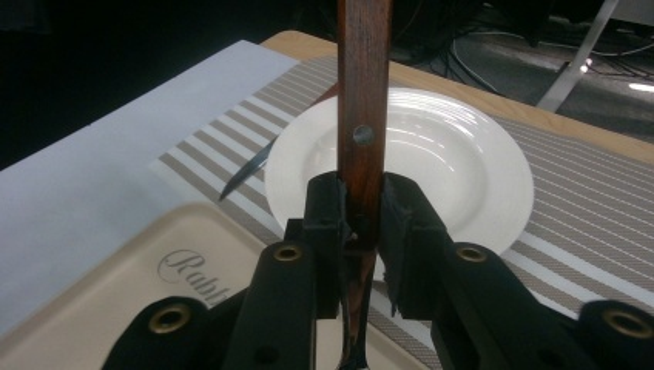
Question: depth check: the surface at [636, 178] vs the fork @ [363, 116], which is farther
(A) the fork @ [363, 116] (B) the surface at [636, 178]
Answer: (B) the surface at [636, 178]

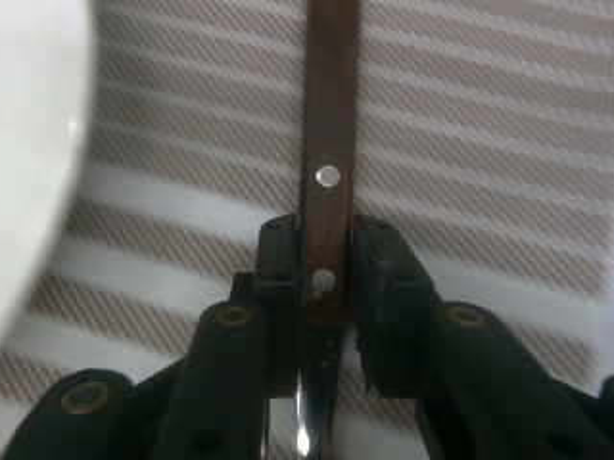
Question: depth check: the fork @ [329, 144] vs the surface at [532, 121], which is farther
(A) the surface at [532, 121] (B) the fork @ [329, 144]
Answer: (A) the surface at [532, 121]

